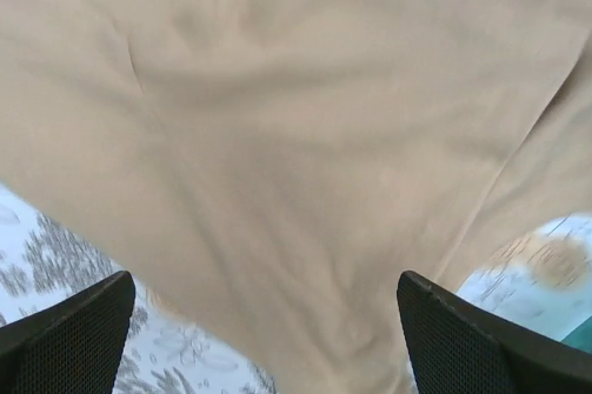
Say whether the tan cloth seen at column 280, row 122 is less than 2 in from the pincer tips. True or false?
False.
